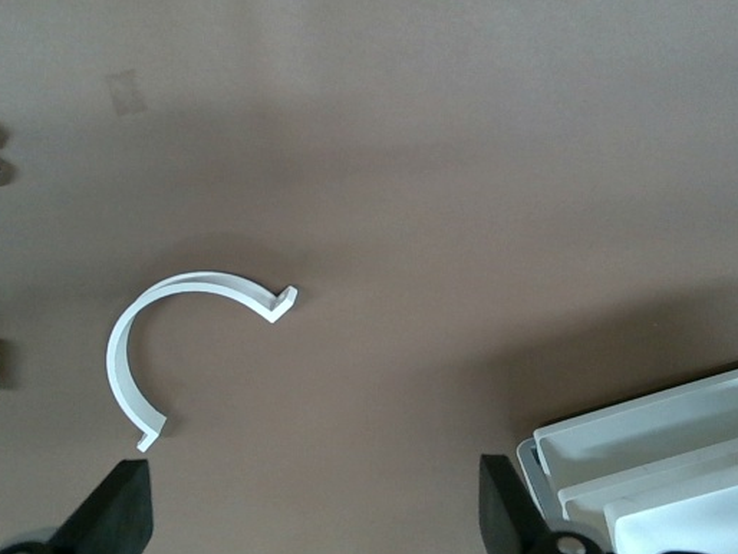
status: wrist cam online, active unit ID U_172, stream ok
Would you say the white curved clip at (121, 353) lies more than 300 millimeters from where the camera is?
yes
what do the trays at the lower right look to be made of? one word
Plastic
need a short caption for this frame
White curved clip near stacked trays
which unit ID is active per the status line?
U_172
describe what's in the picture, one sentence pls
A white C-shaped piece lies on a plain brownish surface, with white trays at the lower right and two dark gripper fingers at the bottom edge.
Camera-to-point at (533, 26) range in mm?
approx. 384 millimeters
